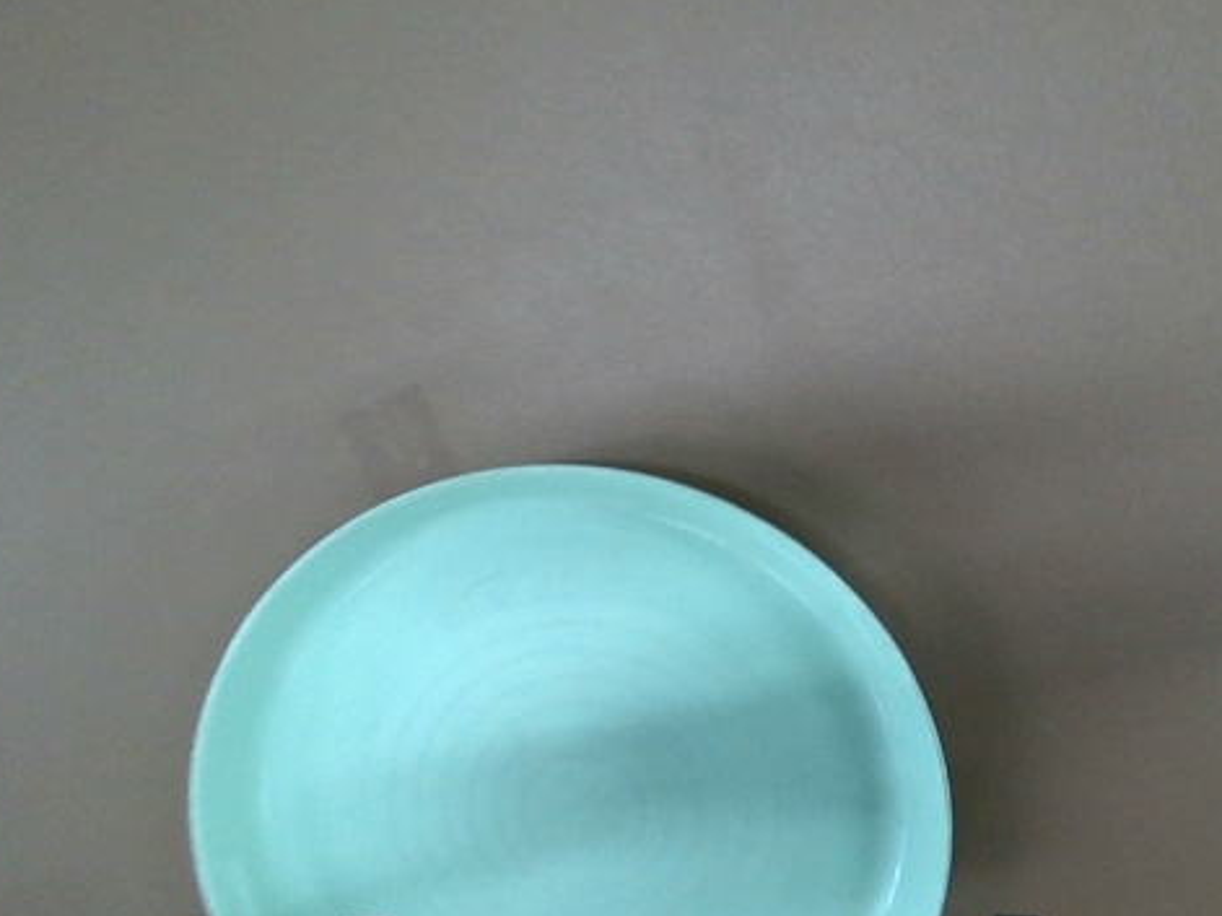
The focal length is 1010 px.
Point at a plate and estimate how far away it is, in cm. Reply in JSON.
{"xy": [561, 720], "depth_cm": 25.4}
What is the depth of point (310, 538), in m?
0.25
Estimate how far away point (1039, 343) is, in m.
0.24
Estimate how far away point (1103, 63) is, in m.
0.23
